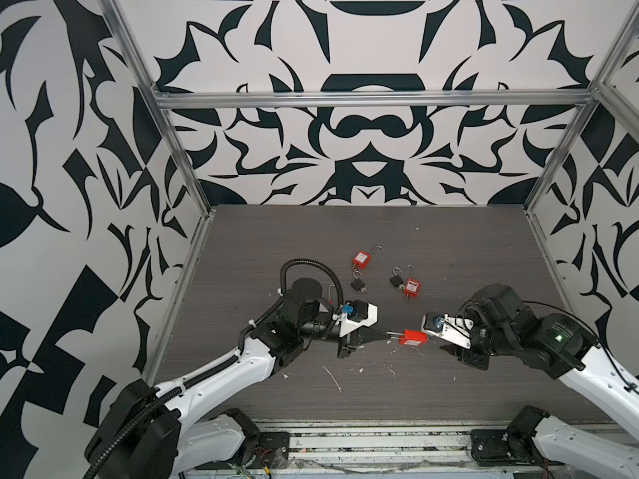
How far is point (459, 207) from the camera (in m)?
1.270
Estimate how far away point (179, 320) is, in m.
0.963
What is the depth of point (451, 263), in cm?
109.2
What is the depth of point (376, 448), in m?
0.768
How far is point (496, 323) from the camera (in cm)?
55.7
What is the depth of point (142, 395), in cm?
43.2
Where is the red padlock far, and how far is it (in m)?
(361, 258), 1.081 m
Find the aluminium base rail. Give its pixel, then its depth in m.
(366, 444), 0.776 m
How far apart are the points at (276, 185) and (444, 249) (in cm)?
62.1
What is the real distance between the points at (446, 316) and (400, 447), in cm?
36.3
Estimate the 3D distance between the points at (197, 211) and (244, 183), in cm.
21.6
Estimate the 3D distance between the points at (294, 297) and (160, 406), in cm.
24.7
